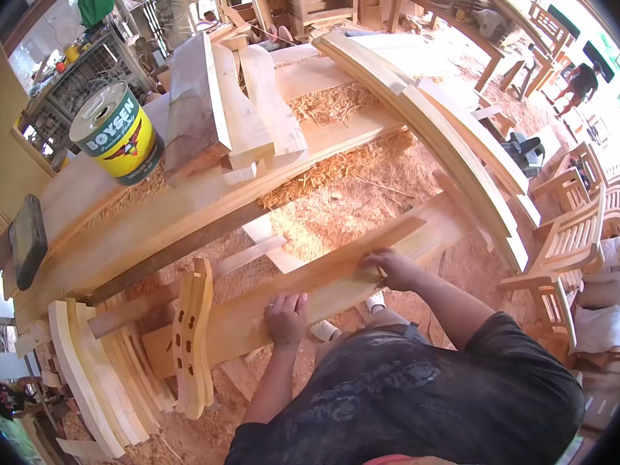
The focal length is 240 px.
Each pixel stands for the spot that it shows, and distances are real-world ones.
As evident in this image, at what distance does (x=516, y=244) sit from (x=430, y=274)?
442 mm

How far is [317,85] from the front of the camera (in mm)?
564

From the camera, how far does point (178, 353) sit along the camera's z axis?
47.7cm

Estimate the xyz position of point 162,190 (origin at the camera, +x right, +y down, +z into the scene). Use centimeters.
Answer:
(-35.1, -9.7, 48.2)

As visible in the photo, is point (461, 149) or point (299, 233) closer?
point (461, 149)

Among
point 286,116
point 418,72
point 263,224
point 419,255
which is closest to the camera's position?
point 286,116

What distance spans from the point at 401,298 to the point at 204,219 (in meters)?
1.304

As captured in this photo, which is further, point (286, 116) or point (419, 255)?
point (419, 255)

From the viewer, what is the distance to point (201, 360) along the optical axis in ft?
1.643

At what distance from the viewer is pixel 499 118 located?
1.276 m

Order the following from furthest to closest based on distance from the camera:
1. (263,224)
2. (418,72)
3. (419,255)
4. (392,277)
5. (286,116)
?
1. (263,224)
2. (418,72)
3. (419,255)
4. (392,277)
5. (286,116)

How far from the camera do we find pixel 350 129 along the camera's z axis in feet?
1.868

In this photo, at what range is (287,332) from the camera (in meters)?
0.489

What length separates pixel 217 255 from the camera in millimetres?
1398

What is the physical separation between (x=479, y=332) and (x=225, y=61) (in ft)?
2.577

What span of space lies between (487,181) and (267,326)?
2.336ft

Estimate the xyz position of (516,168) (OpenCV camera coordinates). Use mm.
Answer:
(730, -216, 578)

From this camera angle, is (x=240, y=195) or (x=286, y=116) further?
(x=240, y=195)

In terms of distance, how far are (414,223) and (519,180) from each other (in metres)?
0.476

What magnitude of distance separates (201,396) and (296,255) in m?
0.837

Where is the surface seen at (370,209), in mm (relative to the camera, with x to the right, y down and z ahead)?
(371, -138, 1426)

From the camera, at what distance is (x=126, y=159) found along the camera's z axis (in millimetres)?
371

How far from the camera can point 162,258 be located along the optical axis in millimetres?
522
